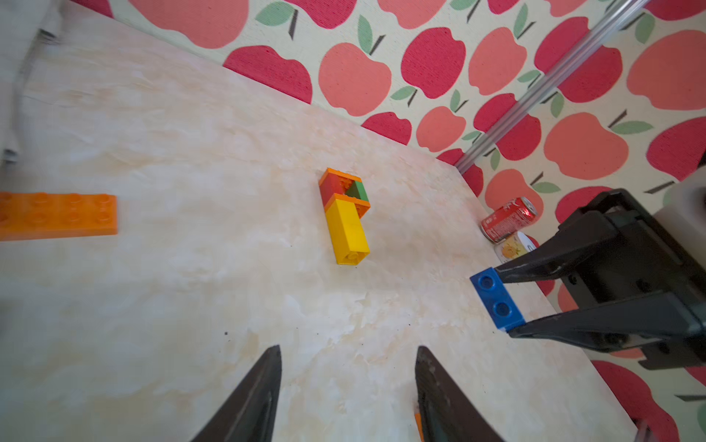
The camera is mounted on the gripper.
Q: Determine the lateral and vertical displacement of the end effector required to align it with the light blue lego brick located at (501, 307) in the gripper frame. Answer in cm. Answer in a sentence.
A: Move 9.1 cm to the right and 2.4 cm down.
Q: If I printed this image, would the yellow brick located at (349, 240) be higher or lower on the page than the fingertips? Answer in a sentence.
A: The yellow brick located at (349, 240) is higher in the image.
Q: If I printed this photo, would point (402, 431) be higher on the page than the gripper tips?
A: No.
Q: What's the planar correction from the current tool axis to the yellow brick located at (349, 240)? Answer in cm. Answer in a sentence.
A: The in-plane displacement from the gripper axis to the yellow brick located at (349, 240) amounts to 0.1 cm to the right and 7.5 cm down.
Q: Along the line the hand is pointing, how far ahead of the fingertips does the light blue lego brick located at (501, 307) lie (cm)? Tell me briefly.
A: Something like 4.6 cm.
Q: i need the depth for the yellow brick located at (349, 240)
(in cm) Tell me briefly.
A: Roughly 30.5 cm.
